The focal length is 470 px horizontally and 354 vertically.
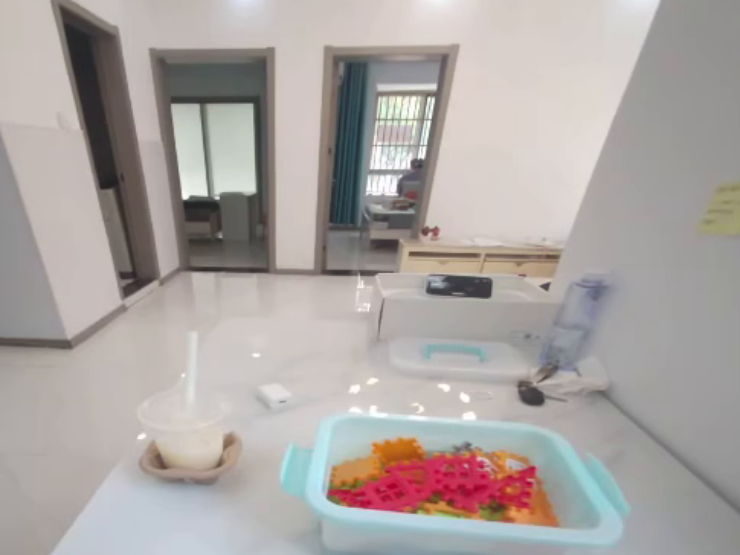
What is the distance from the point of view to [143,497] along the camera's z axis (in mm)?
430

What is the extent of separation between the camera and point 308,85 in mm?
3836

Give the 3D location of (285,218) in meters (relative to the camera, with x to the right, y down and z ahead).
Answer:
(-0.721, -0.621, 4.203)

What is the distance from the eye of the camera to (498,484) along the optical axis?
1.313ft

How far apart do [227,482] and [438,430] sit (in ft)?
0.85

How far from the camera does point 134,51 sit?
11.000 feet

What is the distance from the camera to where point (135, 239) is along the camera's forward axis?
3.86 m

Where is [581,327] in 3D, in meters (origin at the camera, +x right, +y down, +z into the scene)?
(0.358, 0.122, 0.877)

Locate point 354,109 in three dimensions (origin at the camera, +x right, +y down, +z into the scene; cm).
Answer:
(-27.6, -270.6, 707.8)

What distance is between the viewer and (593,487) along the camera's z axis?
1.245 feet

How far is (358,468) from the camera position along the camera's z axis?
0.45 metres

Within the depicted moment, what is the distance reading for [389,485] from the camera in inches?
15.78

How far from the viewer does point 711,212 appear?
700 mm

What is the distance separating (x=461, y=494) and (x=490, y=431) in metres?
0.12
